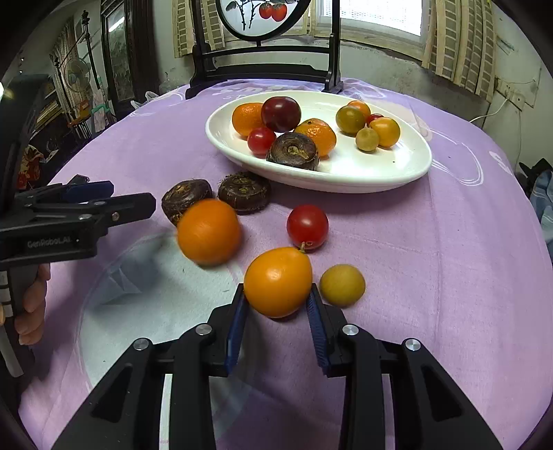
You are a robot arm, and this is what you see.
Ignore everything else; how wide is the red cherry tomato at (308, 222)?

Best guess: 28 millimeters.

Work out how far the red cherry tomato at (308, 222) is from the camera's viewpoint.

The red cherry tomato at (308, 222) sits about 134 millimeters away.

I want to know how far the small orange fruit at (208, 230) is from the red cherry tomato at (308, 222).

roughly 62 millimeters

